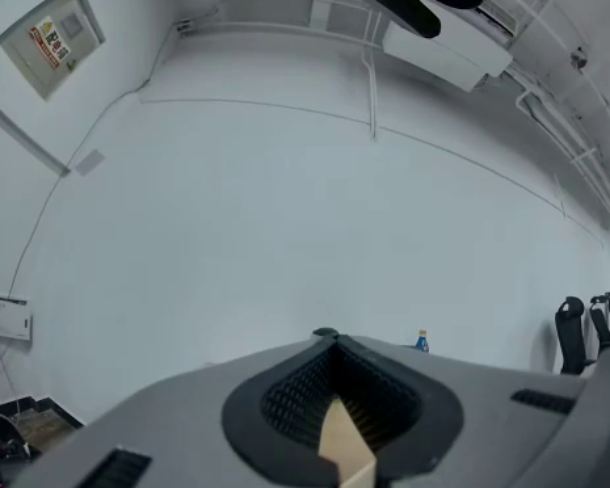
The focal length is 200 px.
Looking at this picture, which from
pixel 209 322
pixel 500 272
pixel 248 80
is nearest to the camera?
pixel 209 322

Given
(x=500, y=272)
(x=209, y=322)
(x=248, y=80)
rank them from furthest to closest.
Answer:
(x=248, y=80)
(x=500, y=272)
(x=209, y=322)

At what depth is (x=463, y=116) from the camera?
1207mm

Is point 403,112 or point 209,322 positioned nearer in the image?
point 209,322

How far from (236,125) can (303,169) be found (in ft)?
1.572

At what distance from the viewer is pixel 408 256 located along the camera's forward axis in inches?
34.59

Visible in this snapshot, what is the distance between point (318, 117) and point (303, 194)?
1.741ft

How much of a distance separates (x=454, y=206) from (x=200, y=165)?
56.16 inches

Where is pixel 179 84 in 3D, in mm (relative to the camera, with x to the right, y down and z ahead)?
(-916, -1099, 1056)

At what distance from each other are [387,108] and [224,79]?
3.709 ft

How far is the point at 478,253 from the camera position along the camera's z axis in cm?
91.1

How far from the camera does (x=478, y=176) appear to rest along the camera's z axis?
1.050m

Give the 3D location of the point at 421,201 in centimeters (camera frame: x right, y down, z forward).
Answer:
(63.4, -23.5, 95.5)

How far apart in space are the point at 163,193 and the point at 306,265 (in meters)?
0.784

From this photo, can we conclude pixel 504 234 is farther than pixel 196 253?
Yes

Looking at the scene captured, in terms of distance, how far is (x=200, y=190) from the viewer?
887mm

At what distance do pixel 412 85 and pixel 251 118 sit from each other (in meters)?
1.351

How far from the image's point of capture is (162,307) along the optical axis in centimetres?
76.0

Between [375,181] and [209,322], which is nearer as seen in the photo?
[209,322]

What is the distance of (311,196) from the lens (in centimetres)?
91.4

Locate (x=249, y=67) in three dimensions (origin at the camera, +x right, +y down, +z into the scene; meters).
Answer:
(-0.428, -1.249, 1.120)

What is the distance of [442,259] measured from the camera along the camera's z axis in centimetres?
88.7

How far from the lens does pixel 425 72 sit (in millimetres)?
1316
